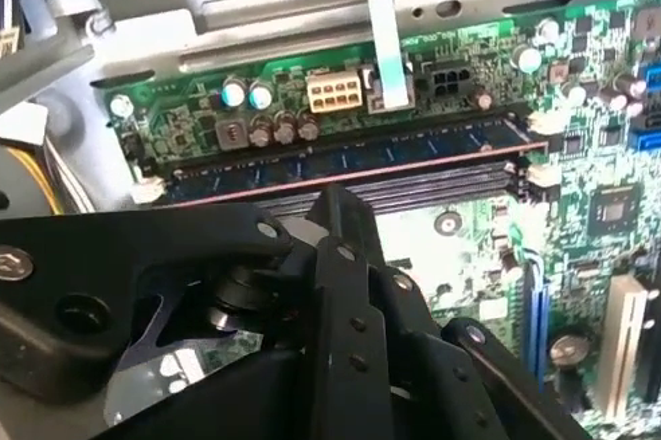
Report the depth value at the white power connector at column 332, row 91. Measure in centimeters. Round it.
18 centimeters
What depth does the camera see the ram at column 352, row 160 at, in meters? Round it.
0.18 meters
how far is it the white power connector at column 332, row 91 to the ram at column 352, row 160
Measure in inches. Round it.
1 inch
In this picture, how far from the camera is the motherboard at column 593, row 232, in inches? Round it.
9 inches
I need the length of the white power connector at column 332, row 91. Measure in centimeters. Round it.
2 centimeters
